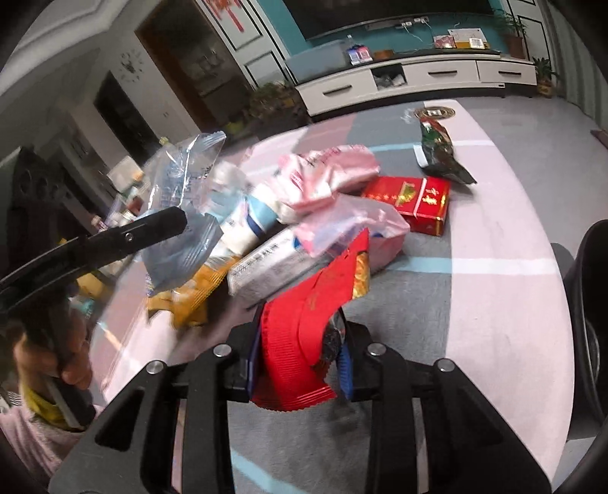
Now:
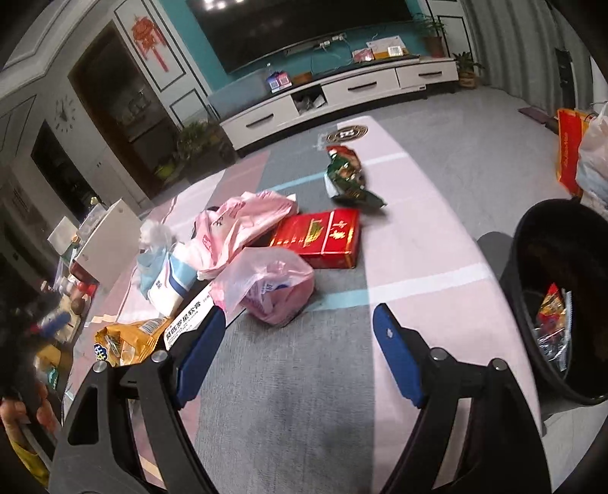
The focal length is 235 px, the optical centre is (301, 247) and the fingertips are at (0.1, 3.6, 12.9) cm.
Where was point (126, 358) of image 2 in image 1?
[184, 292]
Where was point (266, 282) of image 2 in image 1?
[364, 227]
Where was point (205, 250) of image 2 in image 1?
[294, 188]
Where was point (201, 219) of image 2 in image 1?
[290, 158]
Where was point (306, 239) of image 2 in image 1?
[398, 198]
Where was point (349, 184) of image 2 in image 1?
[447, 155]
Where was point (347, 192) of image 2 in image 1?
[443, 162]
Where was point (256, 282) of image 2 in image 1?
[354, 226]
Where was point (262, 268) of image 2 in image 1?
[363, 212]
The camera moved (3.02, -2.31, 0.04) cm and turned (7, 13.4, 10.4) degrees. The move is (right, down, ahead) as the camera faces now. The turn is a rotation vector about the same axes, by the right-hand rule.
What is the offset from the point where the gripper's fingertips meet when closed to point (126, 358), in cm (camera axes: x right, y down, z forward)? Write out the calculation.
Match in image 1: (184, 292)
Lens distortion: too large to triangulate
Estimated depth ~ 17.9 cm
Right of the camera ~ -18.9 cm
Down from the camera ~ 12.1 cm
From the fingertips = (right, down, depth) - fingertips = (-18.9, 12.1, 17.9) - (0.1, 3.6, 12.9) = (-19.0, 8.5, 5.0) cm
Between the fingers? no
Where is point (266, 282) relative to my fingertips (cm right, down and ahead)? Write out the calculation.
Match in image 1: (364, 227)
Lens distortion: small
With the camera's turn undone = (364, 227) rotated by (-7, -13.4, -10.4) degrees = (306, 250)
Disparity in x = 306 - 266 = 40 px
Pixels from centre = 306 - 301 = 5 px
Depth = (focal length * move right - pixels from centre * move ahead) / disparity = (235 * 3.02 - 5 * 0.04) / 40 = (709.7 - 0.2) / 40 = 709.5 / 40 = 17.7 cm
Right of the camera = (x - centre x) * depth / focal length = (266 - 301) * 17.7 / 235 = -2.6 cm
Down from the camera = (y - centre y) * depth / focal length = (282 - 247) * 17.7 / 235 = 2.6 cm
From the fingertips = (right, down, depth) - fingertips = (-2.6, 2.6, 17.7) - (0.1, 3.6, 12.9) = (-2.7, -1.0, 4.8) cm
Between the fingers? no
